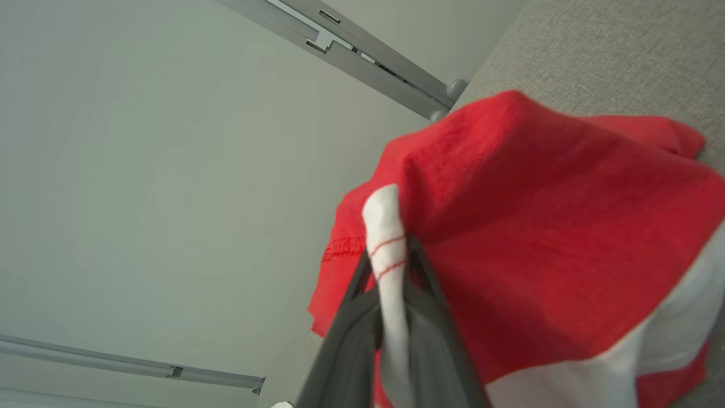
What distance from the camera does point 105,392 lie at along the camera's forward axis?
777 millimetres

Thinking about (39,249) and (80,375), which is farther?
(80,375)

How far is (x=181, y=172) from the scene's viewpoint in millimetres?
613

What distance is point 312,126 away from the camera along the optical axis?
23.22 inches

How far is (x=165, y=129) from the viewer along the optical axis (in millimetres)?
569

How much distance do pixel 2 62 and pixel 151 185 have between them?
0.820 feet

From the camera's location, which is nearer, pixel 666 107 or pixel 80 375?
pixel 666 107

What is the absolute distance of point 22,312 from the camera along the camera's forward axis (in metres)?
0.72

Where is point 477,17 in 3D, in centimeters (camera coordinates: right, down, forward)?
(17.2, -27.9, 51.8)

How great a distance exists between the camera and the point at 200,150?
0.59 meters

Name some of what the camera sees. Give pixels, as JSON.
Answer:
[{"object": "garment", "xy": [530, 198]}]

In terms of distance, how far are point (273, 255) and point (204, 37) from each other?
16.17 inches

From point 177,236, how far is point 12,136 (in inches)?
11.21

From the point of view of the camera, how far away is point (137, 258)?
2.299ft

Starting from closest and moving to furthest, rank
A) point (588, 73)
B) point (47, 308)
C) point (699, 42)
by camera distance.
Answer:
point (699, 42) < point (588, 73) < point (47, 308)

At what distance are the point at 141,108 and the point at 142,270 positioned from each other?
346mm

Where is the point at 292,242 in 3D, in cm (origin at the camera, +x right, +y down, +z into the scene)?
(-14.2, 8.0, 71.6)

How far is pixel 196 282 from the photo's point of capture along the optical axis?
29.47 inches
